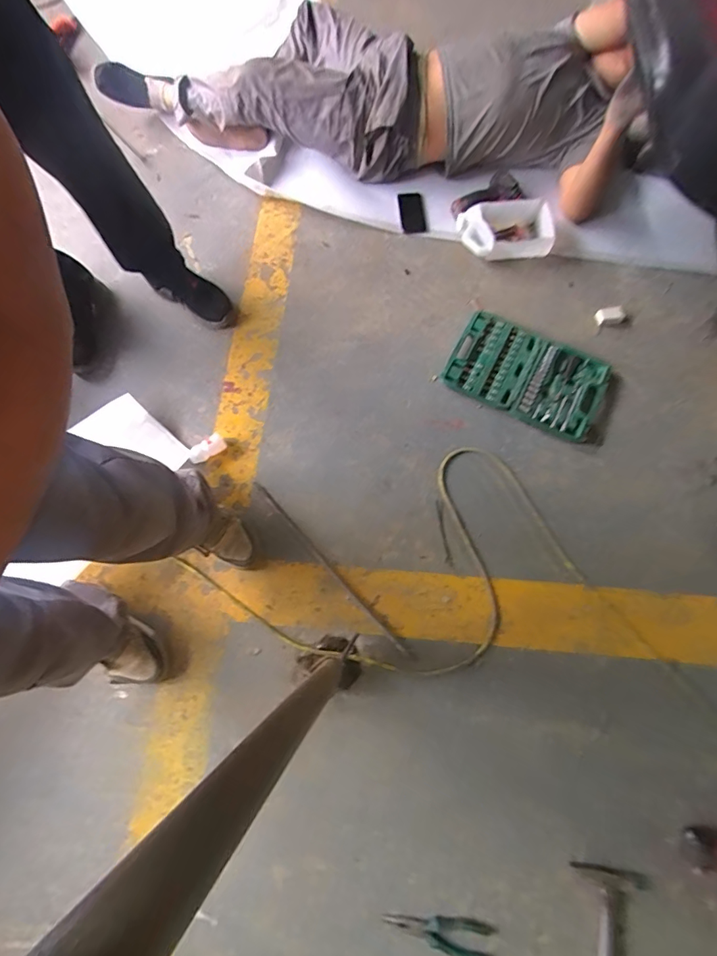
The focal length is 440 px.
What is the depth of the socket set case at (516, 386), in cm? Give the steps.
Edge pixels: (455, 346), (606, 410)
Physical size ≈ 42.7 cm
Apparent size = √((606 − 455)² + (410 − 346)²) = 164 px
Distance from the camera = focal length × physical size ÷ apparent size = 440 × 42.7 ÷ 164 = 114.6 cm
